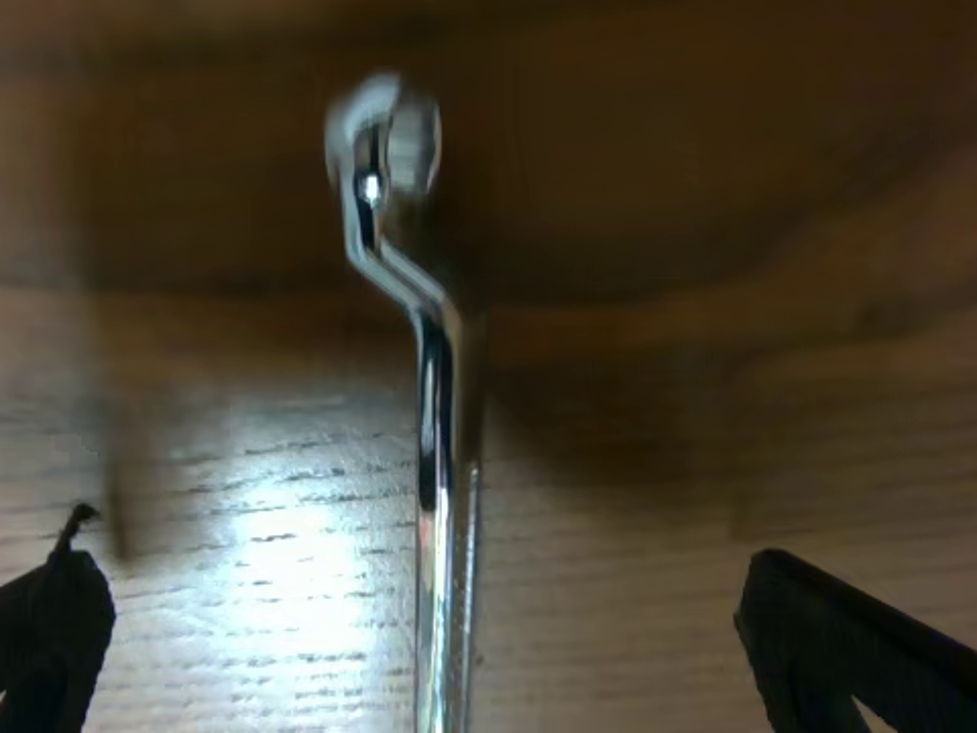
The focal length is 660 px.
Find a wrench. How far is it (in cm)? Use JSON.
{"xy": [381, 123], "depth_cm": 8.5}
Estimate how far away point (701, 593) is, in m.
0.109
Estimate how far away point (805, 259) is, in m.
0.093
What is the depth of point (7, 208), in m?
0.087
